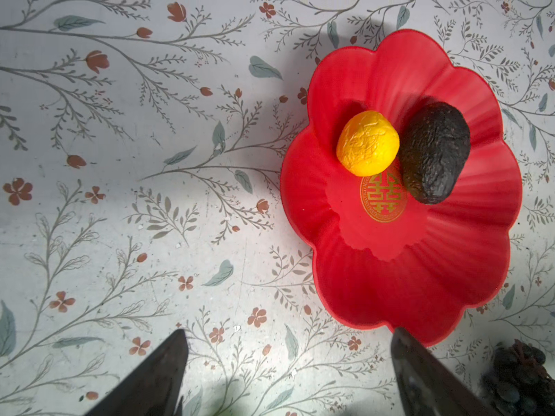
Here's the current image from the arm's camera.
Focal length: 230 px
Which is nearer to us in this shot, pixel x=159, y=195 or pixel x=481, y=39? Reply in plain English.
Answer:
The closer one is pixel x=159, y=195.
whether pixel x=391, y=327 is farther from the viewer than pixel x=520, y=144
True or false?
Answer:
false
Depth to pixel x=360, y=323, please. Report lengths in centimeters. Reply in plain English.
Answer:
Around 17.9cm.
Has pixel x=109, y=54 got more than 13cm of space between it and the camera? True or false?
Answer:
true
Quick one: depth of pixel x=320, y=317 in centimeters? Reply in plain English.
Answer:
I'd estimate 22.5cm.
